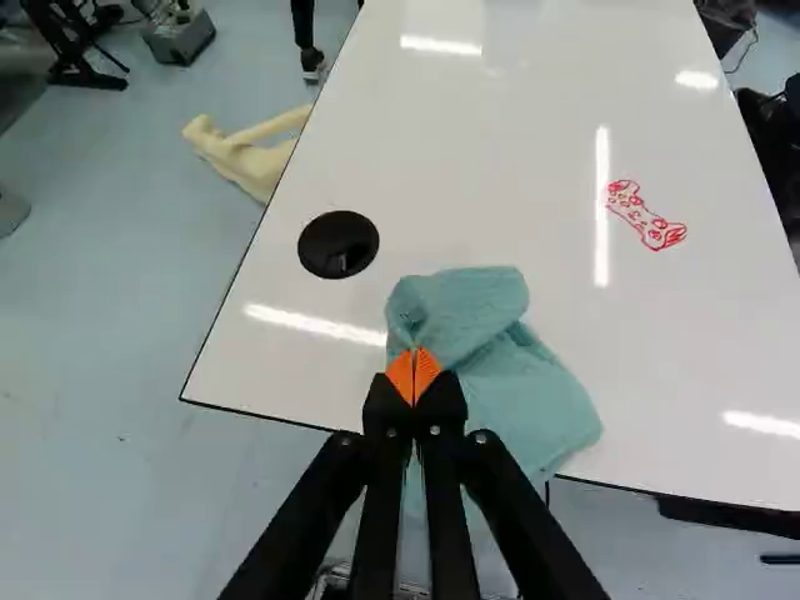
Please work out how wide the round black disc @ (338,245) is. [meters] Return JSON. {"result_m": 0.089}
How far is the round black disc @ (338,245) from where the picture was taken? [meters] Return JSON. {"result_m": 0.325}
